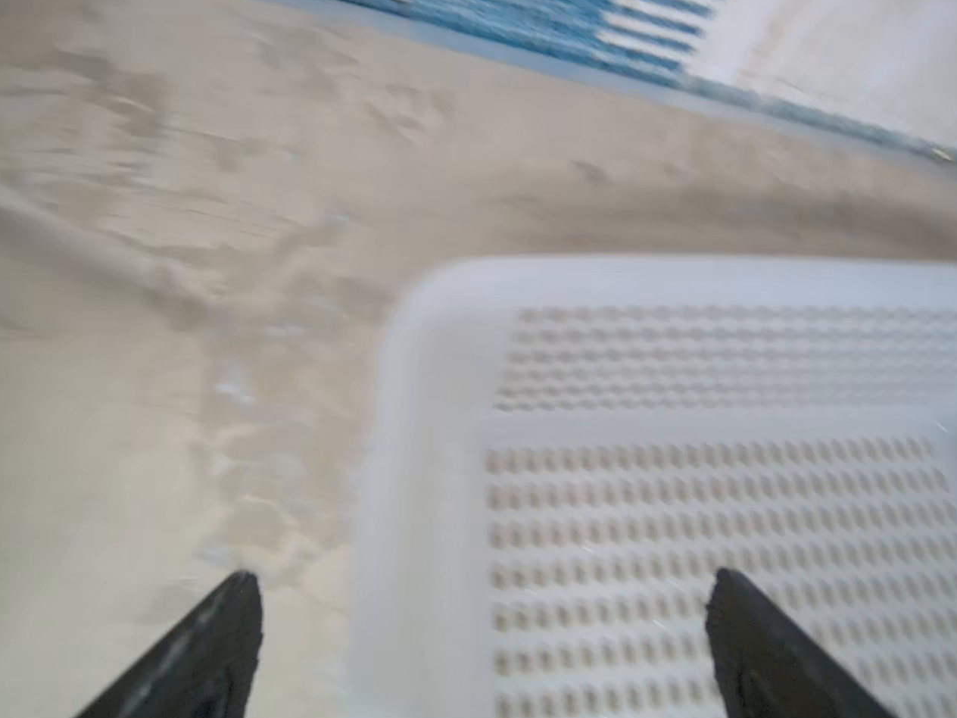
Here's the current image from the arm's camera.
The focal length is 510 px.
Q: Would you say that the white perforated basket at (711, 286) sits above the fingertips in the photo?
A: yes
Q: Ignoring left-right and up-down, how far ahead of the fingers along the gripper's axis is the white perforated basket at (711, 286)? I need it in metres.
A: 0.107
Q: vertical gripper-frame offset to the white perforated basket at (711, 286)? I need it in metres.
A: up by 0.013
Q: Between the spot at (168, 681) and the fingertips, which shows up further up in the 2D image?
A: the fingertips
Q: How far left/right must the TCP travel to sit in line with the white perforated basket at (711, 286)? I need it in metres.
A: right by 0.083
